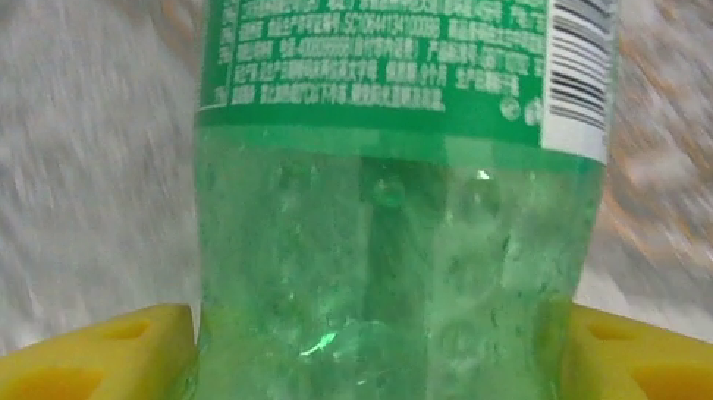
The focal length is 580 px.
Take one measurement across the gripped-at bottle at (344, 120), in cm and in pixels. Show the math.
Real size ≈ 5.1 cm
Endpoints: (199, 111), (606, 137)
Apparent size = √((606 − 199)² + (137 − 111)²) = 408 px
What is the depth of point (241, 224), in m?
0.065
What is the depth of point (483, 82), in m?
0.061
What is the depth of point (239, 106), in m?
0.066
